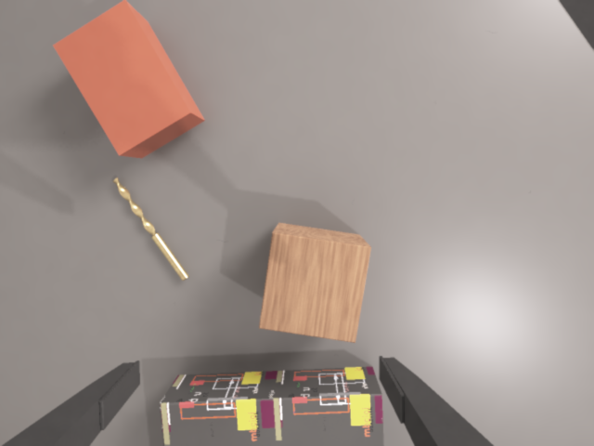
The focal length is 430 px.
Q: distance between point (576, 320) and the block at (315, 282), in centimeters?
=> around 15.7 centimeters
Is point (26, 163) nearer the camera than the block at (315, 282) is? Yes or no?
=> no
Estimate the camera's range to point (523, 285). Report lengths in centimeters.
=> around 23.9 centimeters
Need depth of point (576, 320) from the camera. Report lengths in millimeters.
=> around 240 millimeters
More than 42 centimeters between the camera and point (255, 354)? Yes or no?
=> no
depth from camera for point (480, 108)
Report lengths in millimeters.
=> around 230 millimeters
